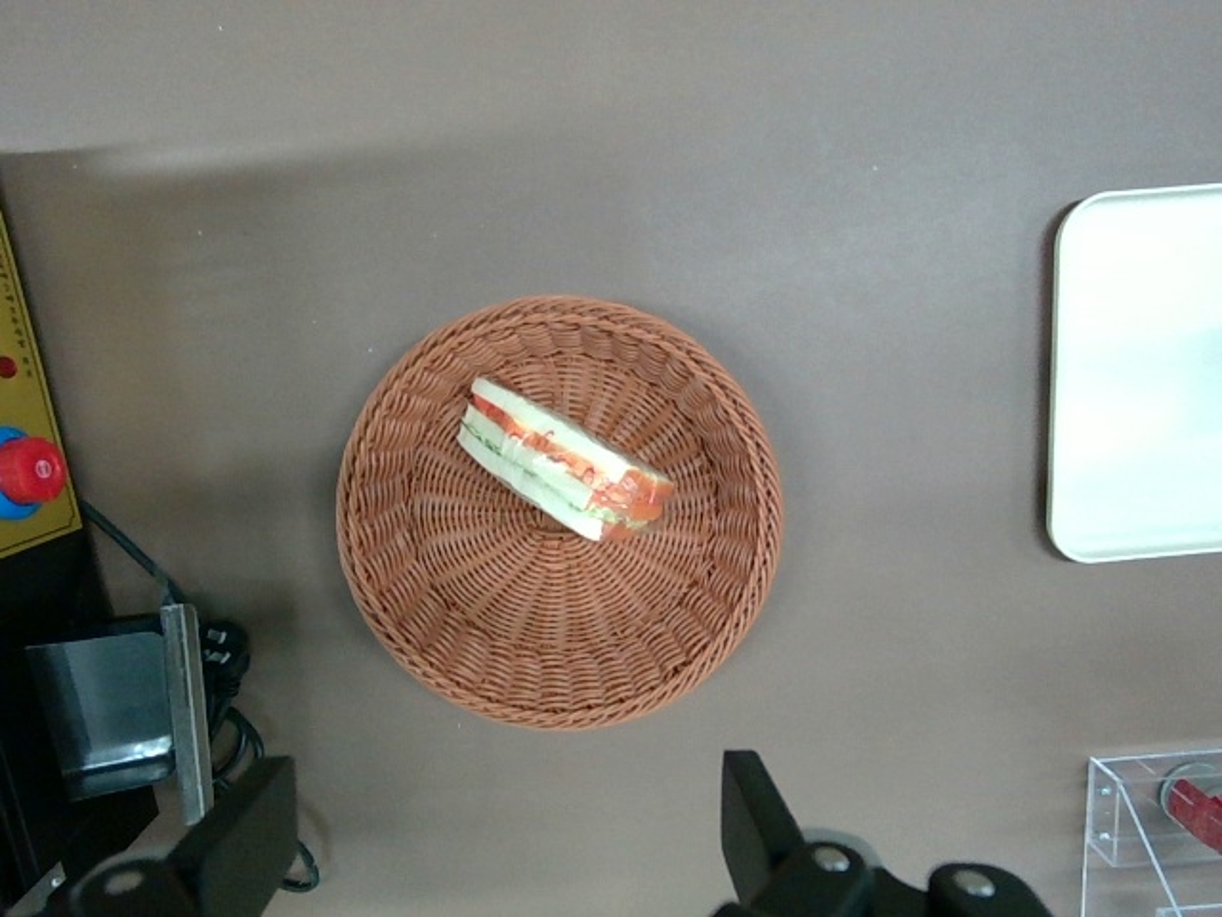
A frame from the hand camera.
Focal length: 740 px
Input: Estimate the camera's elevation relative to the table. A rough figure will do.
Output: The camera is at 0.53 m.
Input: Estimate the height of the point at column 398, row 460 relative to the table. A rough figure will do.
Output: Its height is 0.03 m.
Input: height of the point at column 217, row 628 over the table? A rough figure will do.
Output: It's 0.02 m up.
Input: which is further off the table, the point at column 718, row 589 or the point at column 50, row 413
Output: The point at column 718, row 589 is higher.
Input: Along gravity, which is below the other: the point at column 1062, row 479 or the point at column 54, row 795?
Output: It's the point at column 1062, row 479.
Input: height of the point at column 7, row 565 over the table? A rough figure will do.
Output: Its height is 0.08 m.
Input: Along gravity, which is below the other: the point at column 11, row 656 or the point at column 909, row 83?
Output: The point at column 909, row 83 is lower.
